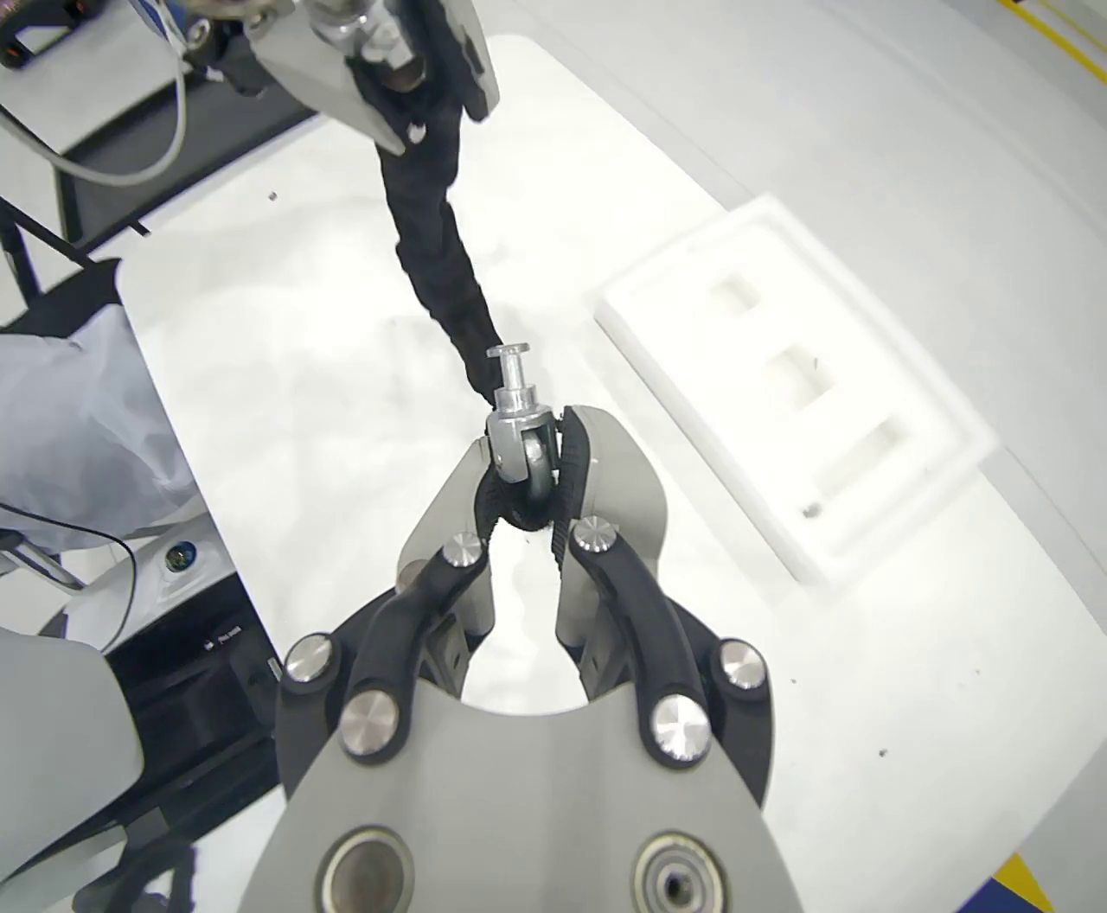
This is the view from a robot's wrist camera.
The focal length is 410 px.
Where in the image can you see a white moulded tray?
<675, 276>
